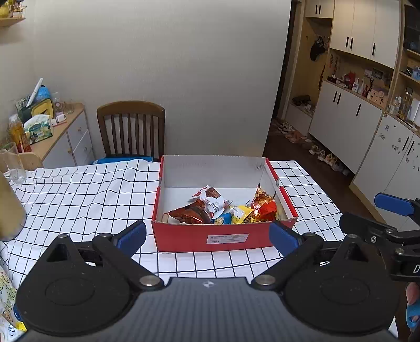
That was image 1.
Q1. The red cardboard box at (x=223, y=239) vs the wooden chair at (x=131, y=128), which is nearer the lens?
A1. the red cardboard box

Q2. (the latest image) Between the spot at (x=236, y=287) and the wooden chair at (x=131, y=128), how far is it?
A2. 123.2 cm

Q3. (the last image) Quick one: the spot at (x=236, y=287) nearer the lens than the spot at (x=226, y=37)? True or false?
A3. true

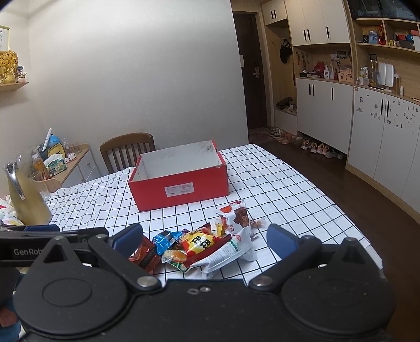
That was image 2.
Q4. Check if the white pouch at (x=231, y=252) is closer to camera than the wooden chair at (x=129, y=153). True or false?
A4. true

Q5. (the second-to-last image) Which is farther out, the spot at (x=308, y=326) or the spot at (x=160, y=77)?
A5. the spot at (x=160, y=77)

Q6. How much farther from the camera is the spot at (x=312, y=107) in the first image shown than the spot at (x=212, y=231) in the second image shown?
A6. 192.0 cm

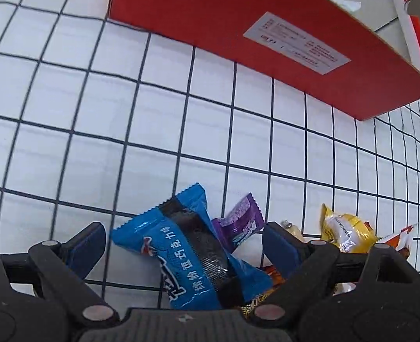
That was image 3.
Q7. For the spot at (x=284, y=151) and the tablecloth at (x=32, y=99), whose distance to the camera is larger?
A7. the spot at (x=284, y=151)

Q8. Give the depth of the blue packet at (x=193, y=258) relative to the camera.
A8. 14.8 cm

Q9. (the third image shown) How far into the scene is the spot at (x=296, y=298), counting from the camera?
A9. 6.9 cm

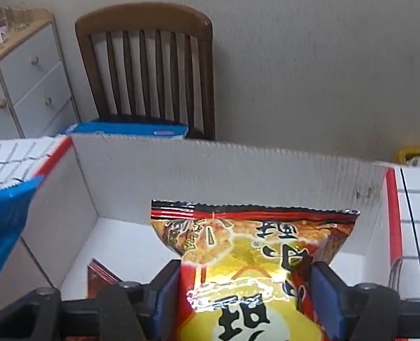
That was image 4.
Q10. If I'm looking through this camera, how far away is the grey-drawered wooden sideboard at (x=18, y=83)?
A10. 89.9 cm

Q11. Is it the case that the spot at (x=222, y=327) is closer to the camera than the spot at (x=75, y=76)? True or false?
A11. true

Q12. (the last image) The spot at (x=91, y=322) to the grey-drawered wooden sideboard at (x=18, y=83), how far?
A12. 98.0 cm

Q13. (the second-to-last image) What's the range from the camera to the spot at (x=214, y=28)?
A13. 19.3 cm

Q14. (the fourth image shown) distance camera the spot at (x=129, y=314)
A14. 8.1 cm

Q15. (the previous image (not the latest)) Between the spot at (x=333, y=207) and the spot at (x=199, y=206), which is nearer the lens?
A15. the spot at (x=199, y=206)

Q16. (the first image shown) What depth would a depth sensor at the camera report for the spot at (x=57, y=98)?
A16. 80.6 cm

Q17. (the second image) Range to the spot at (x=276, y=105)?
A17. 295.7 cm

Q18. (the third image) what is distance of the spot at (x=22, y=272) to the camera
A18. 8.1 cm

